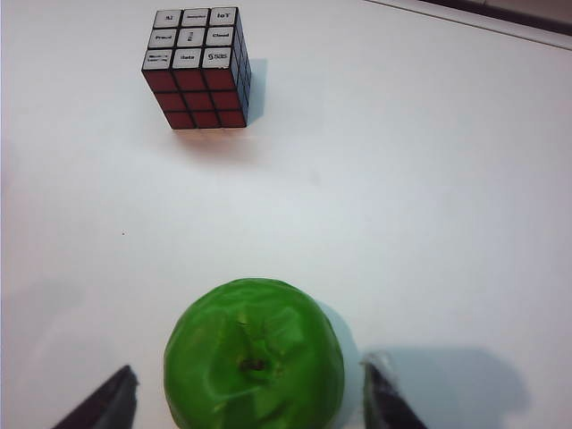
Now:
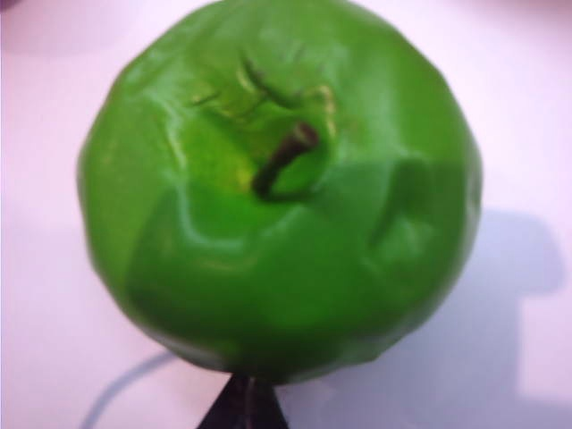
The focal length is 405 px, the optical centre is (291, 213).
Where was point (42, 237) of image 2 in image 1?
out of view
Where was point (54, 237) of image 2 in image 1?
out of view
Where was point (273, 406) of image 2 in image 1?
on the gripper
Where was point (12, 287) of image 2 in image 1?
out of view
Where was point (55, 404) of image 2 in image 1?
out of view
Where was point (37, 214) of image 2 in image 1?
out of view
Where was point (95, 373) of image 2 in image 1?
out of view
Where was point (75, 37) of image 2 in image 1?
out of view
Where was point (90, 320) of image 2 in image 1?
out of view
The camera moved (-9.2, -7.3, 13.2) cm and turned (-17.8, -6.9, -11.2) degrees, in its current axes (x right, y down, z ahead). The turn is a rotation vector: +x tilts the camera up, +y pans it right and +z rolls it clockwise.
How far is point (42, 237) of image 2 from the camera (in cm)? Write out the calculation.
Match in image 1: out of view, so can't triangulate
Depth ≈ 14.3 cm
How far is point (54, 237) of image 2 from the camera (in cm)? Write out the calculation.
Match in image 1: out of view, so can't triangulate
Depth ≈ 14.2 cm
